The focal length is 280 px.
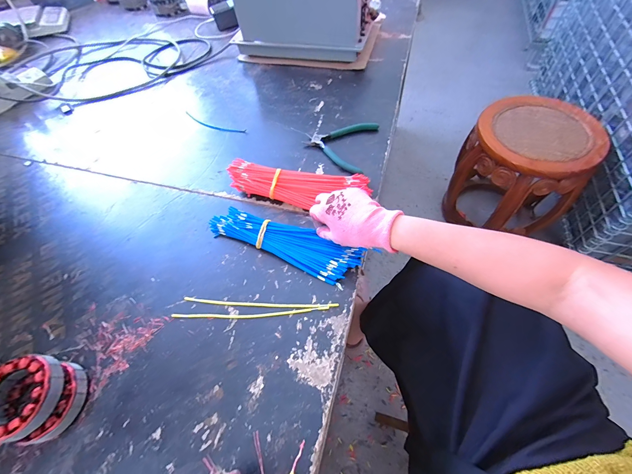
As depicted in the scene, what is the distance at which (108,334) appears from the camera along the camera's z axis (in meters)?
0.414

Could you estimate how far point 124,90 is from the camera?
0.717m

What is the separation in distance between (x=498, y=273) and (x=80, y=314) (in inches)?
22.62

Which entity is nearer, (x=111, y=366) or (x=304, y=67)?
(x=111, y=366)

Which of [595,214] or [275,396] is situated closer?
[275,396]

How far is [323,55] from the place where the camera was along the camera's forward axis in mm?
709

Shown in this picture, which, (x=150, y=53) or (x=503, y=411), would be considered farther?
(x=150, y=53)

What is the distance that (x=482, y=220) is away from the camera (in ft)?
3.634

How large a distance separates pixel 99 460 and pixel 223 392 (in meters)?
0.154

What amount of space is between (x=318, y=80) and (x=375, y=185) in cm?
35.5

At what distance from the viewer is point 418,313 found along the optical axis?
0.529m

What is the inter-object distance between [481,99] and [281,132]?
1287 millimetres

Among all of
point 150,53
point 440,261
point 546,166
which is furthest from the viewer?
point 150,53

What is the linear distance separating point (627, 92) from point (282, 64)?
88.5 centimetres

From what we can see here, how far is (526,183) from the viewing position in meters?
0.751

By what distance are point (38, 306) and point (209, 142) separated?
1.334 ft

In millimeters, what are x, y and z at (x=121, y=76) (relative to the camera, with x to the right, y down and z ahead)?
(-525, -434, 770)

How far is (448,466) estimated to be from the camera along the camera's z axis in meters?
0.382

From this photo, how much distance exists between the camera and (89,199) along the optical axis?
1.790 feet

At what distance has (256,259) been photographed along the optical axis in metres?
0.452

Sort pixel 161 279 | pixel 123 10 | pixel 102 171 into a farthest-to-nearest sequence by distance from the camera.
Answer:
pixel 123 10, pixel 102 171, pixel 161 279

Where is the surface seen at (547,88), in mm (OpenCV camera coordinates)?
(906, -579, 1111)

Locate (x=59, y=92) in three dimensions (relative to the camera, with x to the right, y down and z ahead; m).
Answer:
(-0.656, -0.371, 0.729)
